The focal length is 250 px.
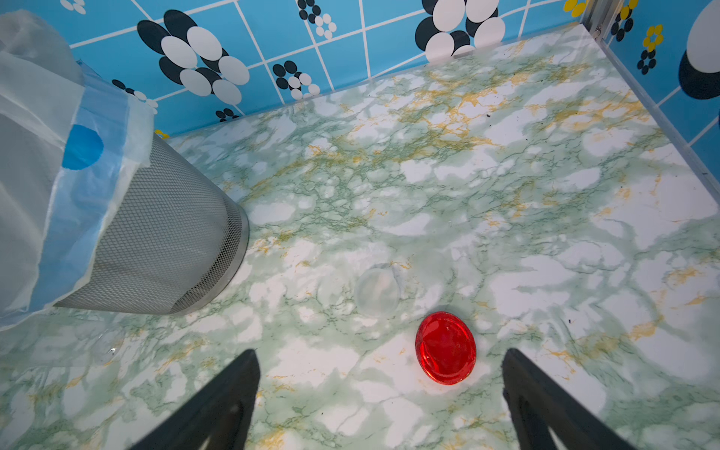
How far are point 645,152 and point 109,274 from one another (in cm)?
62.4

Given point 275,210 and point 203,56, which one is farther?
point 203,56

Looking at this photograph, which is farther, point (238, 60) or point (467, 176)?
point (238, 60)

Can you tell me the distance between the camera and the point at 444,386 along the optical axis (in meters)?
0.257

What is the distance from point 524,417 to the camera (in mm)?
82

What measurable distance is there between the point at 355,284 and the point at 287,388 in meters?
0.132

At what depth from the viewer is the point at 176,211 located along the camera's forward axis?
0.290 meters

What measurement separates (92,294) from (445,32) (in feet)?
2.026

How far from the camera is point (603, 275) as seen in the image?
0.883ft

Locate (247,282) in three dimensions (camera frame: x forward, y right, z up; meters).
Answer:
(0.362, -0.183, -0.084)

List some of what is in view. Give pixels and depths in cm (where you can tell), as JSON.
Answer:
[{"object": "clear round disc", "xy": [377, 290]}, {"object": "green-and-white marbled tabletop", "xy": [506, 195], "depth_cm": 33.4}, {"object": "loose red round lid", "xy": [446, 348], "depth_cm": 26.1}, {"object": "silver mesh bin", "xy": [175, 241]}]

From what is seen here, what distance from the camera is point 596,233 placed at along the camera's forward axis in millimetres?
289

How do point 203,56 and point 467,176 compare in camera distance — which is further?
point 203,56

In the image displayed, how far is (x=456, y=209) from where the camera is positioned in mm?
340

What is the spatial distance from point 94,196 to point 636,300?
0.479 metres

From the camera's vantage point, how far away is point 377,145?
0.424 meters

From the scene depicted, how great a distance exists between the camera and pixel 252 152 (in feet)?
1.603

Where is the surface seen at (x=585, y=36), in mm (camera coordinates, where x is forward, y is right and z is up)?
(428, 360, 293)
